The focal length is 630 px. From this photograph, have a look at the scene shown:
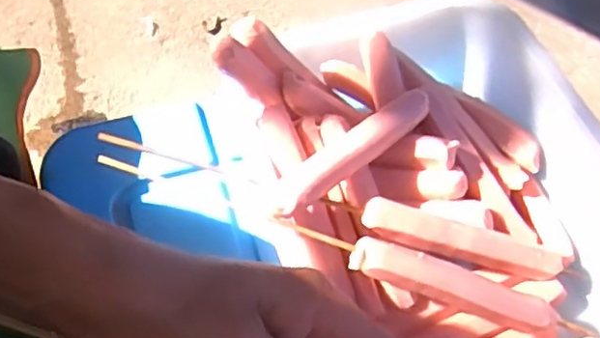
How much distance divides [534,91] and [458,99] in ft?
0.158

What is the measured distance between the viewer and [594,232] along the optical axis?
389mm

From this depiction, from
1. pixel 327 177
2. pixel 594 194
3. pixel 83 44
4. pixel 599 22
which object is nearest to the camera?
pixel 327 177

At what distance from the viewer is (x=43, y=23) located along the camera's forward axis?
0.949m

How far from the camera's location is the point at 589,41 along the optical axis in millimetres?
1125

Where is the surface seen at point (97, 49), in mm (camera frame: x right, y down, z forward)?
(-306, -180, 942)

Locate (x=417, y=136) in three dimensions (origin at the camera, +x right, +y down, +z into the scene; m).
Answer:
(0.070, -0.019, 0.380)

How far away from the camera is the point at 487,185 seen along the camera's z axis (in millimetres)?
388

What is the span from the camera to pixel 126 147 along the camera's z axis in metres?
0.436

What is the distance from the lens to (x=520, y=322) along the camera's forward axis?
0.353 metres

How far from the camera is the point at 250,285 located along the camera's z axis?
8.50 inches

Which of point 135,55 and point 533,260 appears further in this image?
point 135,55

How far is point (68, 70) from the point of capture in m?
0.926

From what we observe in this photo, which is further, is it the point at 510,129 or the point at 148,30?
the point at 148,30

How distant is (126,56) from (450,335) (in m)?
0.732

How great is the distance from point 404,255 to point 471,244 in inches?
1.79

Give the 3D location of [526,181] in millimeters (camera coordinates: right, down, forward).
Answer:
(140, 8, 396)

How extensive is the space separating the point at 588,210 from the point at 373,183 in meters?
0.133

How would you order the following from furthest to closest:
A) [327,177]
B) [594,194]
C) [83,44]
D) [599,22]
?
[599,22] → [83,44] → [594,194] → [327,177]

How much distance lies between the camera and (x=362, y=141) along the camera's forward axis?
35.6 centimetres

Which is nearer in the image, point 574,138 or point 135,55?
point 574,138

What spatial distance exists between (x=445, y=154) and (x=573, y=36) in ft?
2.852

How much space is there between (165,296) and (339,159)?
0.159 m
